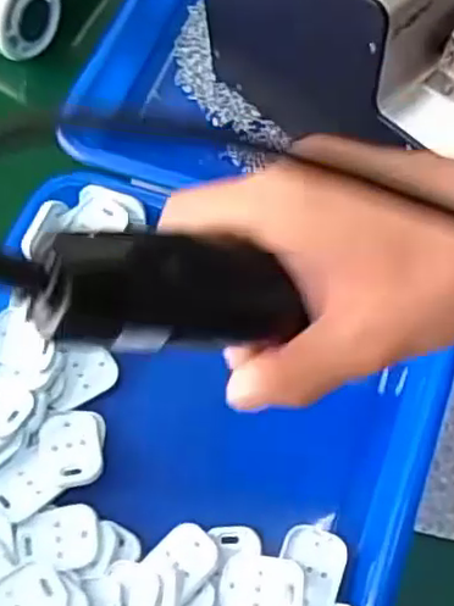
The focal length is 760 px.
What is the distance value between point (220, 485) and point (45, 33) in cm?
31.8

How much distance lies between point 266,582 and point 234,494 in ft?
0.158

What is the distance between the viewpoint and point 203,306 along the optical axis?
9.34 inches

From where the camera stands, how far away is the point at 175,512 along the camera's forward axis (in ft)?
1.270

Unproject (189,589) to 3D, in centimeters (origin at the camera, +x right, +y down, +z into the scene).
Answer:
(-1.7, 13.3, 35.7)

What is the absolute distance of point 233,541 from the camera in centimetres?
37.1

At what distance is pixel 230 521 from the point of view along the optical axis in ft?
1.269

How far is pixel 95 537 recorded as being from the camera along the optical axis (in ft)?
1.210

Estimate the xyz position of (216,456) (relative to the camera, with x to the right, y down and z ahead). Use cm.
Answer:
(-0.5, 7.9, 39.3)

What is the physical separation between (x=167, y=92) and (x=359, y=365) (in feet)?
0.965

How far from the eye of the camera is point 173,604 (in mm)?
353

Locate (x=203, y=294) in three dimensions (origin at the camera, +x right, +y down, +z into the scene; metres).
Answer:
(-0.007, -0.003, 0.235)

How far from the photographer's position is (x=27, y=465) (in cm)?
38.4

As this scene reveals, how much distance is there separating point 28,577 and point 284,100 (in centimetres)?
29.8

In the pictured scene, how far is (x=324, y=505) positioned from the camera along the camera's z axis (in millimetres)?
384

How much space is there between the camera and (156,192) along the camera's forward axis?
432mm

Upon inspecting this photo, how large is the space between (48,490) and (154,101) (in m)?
0.250
